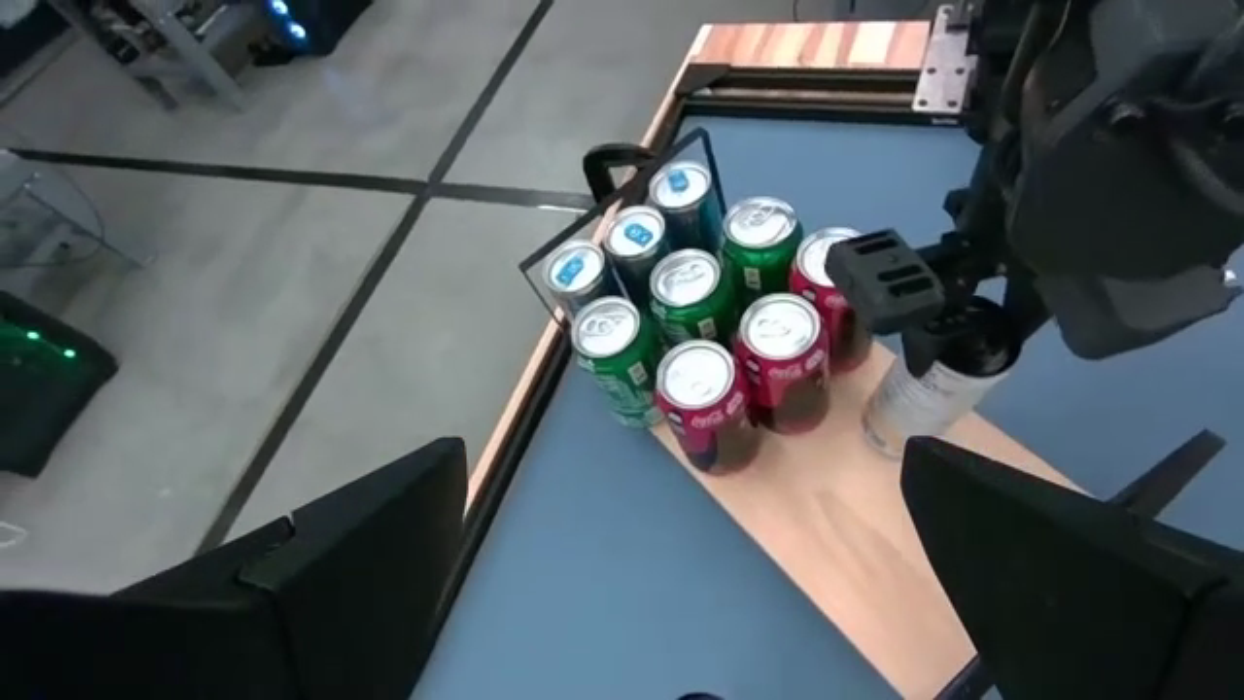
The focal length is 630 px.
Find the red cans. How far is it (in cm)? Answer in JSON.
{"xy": [749, 370], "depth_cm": 45.5}
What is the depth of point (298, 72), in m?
2.801
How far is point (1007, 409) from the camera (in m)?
0.528
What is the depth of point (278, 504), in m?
1.622
